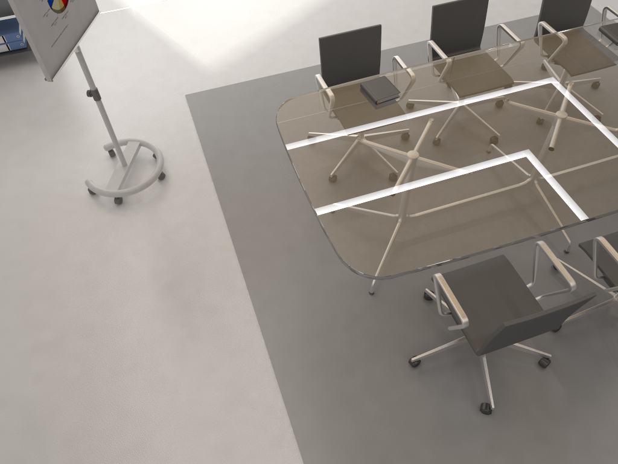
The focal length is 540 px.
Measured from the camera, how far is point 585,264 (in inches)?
126

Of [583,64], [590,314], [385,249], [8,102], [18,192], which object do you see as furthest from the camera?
[8,102]

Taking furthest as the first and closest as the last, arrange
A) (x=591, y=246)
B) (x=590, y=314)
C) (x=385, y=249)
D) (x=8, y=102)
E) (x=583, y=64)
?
(x=8, y=102) → (x=583, y=64) → (x=590, y=314) → (x=591, y=246) → (x=385, y=249)

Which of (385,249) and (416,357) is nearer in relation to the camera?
(385,249)

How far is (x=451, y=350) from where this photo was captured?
113 inches

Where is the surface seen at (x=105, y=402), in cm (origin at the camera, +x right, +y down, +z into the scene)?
(-104, 88, 275)

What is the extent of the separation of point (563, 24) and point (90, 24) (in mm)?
3203

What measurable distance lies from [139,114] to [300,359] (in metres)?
2.41

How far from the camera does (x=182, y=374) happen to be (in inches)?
111

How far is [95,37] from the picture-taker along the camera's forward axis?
15.8ft

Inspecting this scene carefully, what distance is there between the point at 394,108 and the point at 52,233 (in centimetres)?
229

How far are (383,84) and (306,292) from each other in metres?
1.29

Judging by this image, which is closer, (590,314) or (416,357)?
(416,357)

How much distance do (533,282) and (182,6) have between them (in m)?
4.15

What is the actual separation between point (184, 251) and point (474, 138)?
1833 mm

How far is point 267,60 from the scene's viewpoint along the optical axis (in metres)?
4.55

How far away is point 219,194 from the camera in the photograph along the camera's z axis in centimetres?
361

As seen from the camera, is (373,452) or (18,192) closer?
(373,452)

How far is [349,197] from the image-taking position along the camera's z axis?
8.55 feet

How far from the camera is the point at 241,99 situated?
423 centimetres

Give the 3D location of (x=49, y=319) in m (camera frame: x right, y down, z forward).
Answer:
(-1.48, 0.50, 3.05)

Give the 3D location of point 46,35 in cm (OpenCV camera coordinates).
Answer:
(-130, -97, 265)

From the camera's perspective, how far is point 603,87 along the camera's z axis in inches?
121
